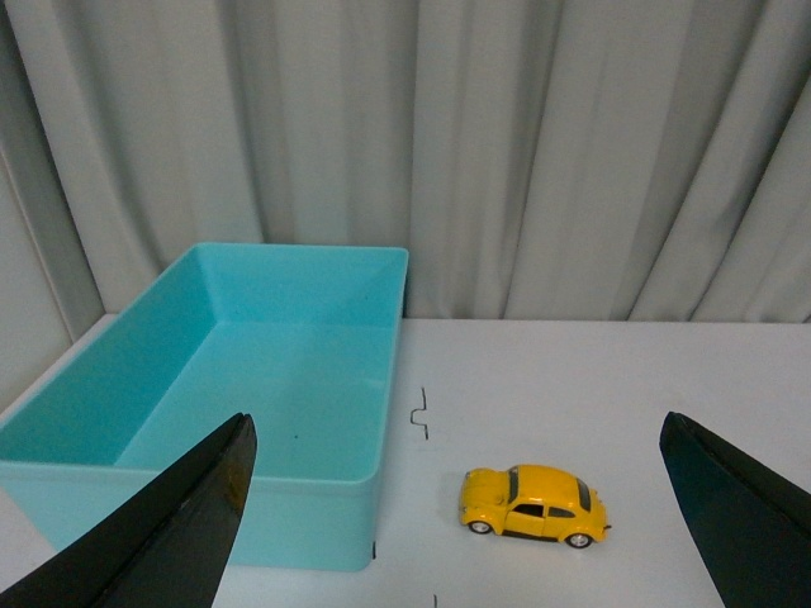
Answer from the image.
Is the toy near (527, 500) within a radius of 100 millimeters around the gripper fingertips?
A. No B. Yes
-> A
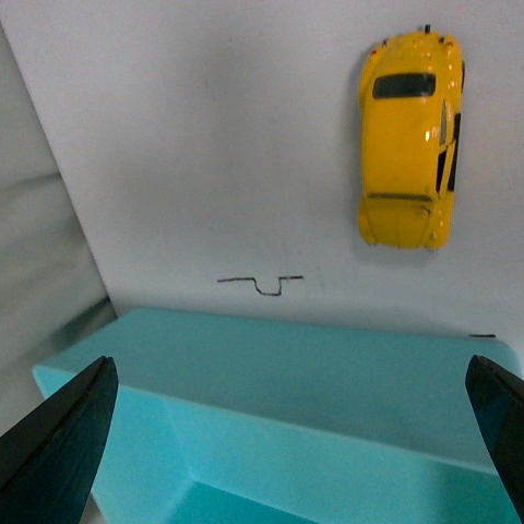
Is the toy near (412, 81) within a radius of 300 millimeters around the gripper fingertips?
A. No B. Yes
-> B
